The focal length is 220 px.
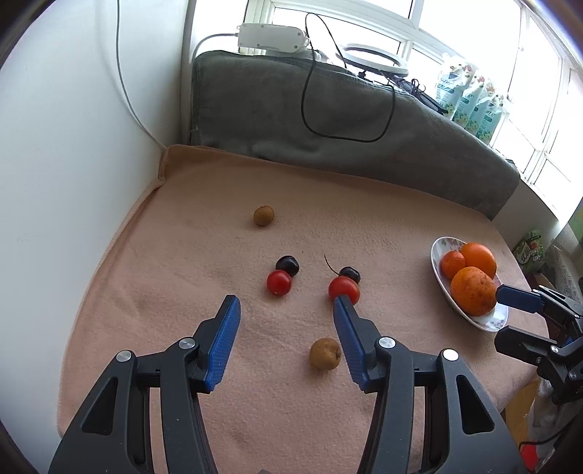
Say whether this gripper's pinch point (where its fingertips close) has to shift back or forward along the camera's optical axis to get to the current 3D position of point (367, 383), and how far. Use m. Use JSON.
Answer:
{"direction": "back", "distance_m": 0.068}

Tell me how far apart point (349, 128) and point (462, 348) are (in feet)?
1.22

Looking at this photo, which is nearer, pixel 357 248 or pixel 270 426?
pixel 270 426

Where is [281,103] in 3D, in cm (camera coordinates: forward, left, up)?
(31.1, 0.9, 22.2)

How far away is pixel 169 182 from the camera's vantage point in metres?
0.31

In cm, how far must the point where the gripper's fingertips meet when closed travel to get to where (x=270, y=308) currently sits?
8.4

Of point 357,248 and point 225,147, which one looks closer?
point 357,248

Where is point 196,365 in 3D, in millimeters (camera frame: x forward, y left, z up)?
(68, 33, -45)

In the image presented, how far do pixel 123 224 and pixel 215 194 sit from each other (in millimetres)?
140

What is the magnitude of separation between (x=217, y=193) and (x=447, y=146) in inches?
17.28

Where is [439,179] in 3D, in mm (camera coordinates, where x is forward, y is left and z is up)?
(393, -332, 136)

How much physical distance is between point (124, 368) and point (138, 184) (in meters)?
0.28

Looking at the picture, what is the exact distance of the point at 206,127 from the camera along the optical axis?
1.104 ft

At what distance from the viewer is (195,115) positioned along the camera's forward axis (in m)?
0.32

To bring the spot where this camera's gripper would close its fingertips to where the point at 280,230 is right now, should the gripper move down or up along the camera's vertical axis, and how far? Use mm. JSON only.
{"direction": "up", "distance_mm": 49}

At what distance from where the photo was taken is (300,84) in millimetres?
285

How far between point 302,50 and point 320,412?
0.46 meters

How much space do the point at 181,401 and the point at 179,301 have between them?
163 millimetres

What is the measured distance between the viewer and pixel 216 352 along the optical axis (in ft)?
0.24

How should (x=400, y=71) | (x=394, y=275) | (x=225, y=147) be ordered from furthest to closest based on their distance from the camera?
(x=400, y=71) → (x=225, y=147) → (x=394, y=275)

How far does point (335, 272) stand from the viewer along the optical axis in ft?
0.84

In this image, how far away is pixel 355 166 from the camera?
0.37 metres

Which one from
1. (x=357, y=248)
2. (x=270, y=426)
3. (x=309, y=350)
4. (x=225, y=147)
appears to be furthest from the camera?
(x=225, y=147)

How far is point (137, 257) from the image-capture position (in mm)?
213

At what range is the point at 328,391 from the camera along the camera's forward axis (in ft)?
0.52

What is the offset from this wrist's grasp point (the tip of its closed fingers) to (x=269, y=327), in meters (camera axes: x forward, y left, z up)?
(0.063, 0.016, -0.044)

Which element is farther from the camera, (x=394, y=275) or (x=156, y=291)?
(x=394, y=275)
